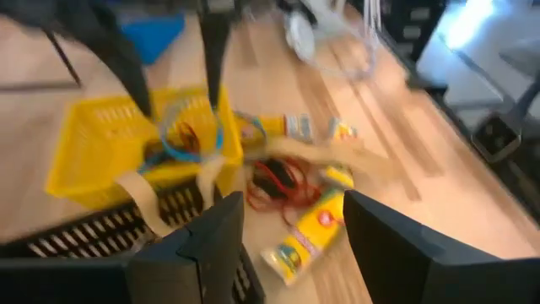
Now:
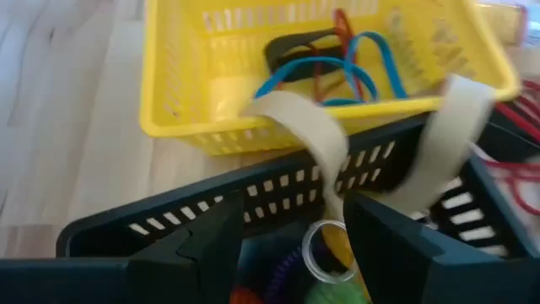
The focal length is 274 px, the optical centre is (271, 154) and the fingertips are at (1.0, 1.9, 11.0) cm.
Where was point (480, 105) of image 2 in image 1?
[216, 167]
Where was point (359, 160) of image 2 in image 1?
[173, 203]
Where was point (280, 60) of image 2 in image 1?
[150, 152]
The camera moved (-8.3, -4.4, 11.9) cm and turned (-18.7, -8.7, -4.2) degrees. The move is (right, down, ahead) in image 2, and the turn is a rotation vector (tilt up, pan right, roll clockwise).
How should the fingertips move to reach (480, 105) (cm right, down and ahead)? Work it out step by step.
Match in image 1: (216, 167)
Lens distortion: small
With the camera's turn undone = (216, 167) rotated by (18.7, 8.7, 4.2) degrees = (260, 73)
Disparity in x = 260 - 480 = -220 px
Pixels from centre = 260 - 271 = -11 px
Depth = (focal length × move right - pixels from centre × move ahead) / disparity = (274 × (-8.3) - (-11) × 11.9) / (-220) = (-2274.2 - (-130.9)) / (-220) = -2143.3 / (-220) = 9.7 cm
Right of the camera = (x - centre x) × depth / focal length = (480 - 271) × 9.7 / 274 = 7.4 cm
Down from the camera = (y - centre y) × depth / focal length = (105 - 154) × 9.7 / 274 = -1.7 cm
Offset = (right, down, depth) - fingertips = (7.4, -1.7, 9.7) - (1.0, 1.9, 11.0) = (6.4, -3.6, -1.3) cm
Is that point where the fingertips would close? no
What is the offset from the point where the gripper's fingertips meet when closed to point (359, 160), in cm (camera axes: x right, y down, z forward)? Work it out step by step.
Match in image 1: (173, 203)
Lens distortion: small
With the camera's turn undone = (173, 203) rotated by (18.7, 8.7, 4.2) degrees = (218, 107)
Disparity in x = 218 - 359 = -141 px
Pixels from centre = 218 - 271 = -53 px
Depth = (focal length × move right - pixels from centre × move ahead) / disparity = (274 × (-8.3) - (-53) × 11.9) / (-141) = (-2274.2 - (-630.7)) / (-141) = -1643.5 / (-141) = 11.7 cm
Right of the camera = (x - centre x) × depth / focal length = (359 - 271) × 11.7 / 274 = 3.8 cm
Down from the camera = (y - centre y) × depth / focal length = (160 - 154) × 11.7 / 274 = 0.3 cm
Offset = (right, down, depth) - fingertips = (3.8, 0.3, 11.7) - (1.0, 1.9, 11.0) = (2.8, -1.6, 0.7) cm
Is that point where the fingertips would close? maybe
